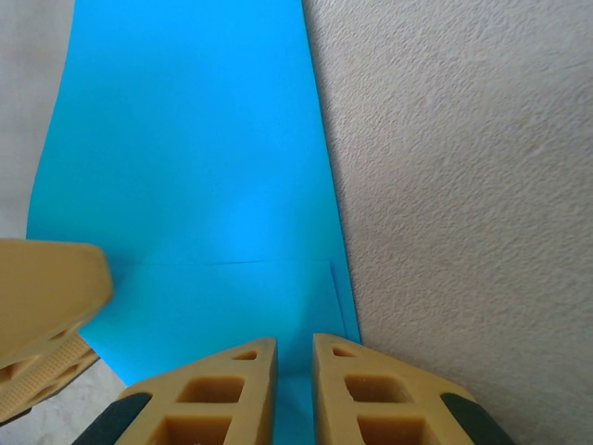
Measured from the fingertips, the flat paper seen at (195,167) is 6.1 centimeters away.
